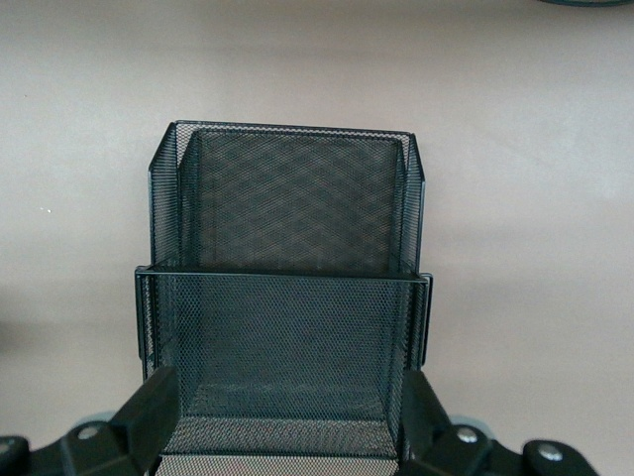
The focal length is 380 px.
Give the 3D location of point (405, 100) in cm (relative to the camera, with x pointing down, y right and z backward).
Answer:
(-16.3, 10.1, -45.0)

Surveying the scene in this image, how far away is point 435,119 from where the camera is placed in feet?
1.49

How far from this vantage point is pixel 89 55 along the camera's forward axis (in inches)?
17.01

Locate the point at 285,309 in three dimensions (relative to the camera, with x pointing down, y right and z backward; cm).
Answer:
(8.4, -4.0, -46.1)

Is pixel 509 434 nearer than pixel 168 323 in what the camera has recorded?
No

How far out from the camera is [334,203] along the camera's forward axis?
465 millimetres

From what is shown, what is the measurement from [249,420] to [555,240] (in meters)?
0.43

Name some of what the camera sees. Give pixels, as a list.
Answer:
- mesh basket (282, 297)

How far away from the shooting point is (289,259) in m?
0.47

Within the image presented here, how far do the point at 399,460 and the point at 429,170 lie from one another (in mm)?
320

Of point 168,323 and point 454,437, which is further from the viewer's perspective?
point 168,323

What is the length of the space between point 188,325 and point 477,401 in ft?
1.27

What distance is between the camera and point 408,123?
454mm

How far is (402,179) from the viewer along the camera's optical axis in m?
0.42

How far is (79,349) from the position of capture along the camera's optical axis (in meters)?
0.48

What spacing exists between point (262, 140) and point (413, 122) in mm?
181

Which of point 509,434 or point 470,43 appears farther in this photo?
point 509,434

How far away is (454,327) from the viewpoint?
0.49m
